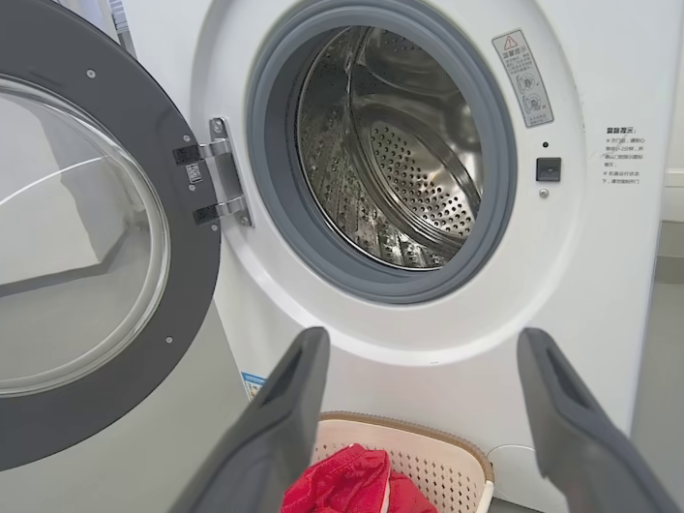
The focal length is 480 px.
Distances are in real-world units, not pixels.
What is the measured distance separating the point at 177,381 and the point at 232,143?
61.2 cm

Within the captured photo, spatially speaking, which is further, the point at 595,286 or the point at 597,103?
the point at 595,286

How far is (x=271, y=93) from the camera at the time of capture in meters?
0.541

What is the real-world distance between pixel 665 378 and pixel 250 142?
0.757m

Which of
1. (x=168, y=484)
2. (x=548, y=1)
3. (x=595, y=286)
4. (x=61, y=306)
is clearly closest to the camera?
(x=548, y=1)

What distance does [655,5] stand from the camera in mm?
295

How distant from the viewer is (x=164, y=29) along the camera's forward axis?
55.6 centimetres

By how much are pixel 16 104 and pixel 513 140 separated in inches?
16.92

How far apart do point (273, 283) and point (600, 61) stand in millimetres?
468

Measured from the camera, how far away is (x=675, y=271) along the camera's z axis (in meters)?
0.966

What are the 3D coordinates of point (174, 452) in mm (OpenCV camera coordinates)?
(-278, 328, 829)

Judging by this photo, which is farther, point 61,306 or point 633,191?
point 61,306

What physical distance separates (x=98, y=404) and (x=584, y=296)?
50.4 centimetres

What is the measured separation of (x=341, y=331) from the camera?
0.628m

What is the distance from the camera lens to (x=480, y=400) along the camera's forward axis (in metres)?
0.525

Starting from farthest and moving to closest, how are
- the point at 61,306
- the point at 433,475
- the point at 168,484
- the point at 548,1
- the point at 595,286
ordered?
the point at 168,484, the point at 433,475, the point at 61,306, the point at 595,286, the point at 548,1

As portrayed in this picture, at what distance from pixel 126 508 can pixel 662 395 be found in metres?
0.851

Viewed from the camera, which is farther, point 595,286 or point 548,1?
point 595,286

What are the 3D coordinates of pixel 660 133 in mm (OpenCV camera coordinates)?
(234, -92, 322)

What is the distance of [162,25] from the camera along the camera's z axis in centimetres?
55.6

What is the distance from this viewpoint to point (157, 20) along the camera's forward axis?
0.556 metres

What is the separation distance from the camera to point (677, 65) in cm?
30.2

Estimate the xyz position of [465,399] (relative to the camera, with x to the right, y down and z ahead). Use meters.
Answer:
(0.143, 0.166, 0.536)
